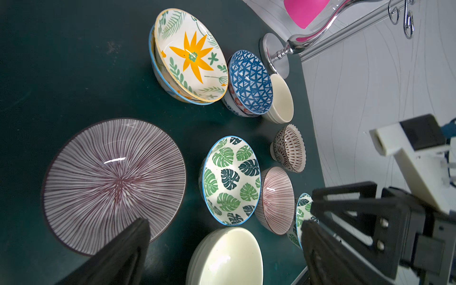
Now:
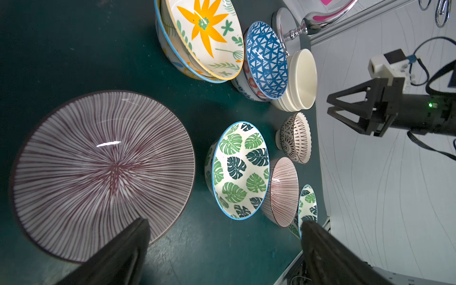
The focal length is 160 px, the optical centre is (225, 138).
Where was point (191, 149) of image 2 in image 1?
[182, 162]
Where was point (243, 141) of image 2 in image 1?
[234, 153]
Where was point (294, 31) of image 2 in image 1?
[280, 52]
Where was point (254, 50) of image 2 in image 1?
[240, 73]
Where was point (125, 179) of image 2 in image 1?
[128, 191]
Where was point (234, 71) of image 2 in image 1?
[219, 93]
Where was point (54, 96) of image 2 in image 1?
[72, 125]
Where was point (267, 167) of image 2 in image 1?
[258, 176]
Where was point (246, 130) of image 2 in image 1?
[235, 144]
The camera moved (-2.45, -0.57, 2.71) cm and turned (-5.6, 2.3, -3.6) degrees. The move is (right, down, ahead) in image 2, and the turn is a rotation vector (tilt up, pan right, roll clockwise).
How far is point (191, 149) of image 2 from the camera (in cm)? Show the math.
Match in image 1: (182, 162)
Lens distortion: small
Corrected for the turn = (182, 162) rotated by (5.6, -2.3, 3.6) degrees = (175, 143)
Parallax in x = 175 - 191 = -16 px
Pixels from centre = 175 - 225 = -50 px
Depth = (focal length · move right - pixels from centre · move ahead) / parallax = (160 · (-2.45) - (-50) · 2.71) / (-16) = (-392 - (-135.5)) / (-16) = -256.5 / (-16) = 16.0 cm
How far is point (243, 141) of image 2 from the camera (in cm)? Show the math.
Match in image 1: (234, 153)
Lens distortion: small
Corrected for the turn = (234, 153) rotated by (5.6, -2.3, 3.6) degrees = (227, 138)
Parallax in x = 227 - 243 = -16 px
Pixels from centre = 227 - 225 = 2 px
Depth = (focal length · move right - pixels from centre · move ahead) / parallax = (160 · (-2.45) - 2 · 2.71) / (-16) = (-392 - 5.42) / (-16) = -397.42 / (-16) = 24.8 cm
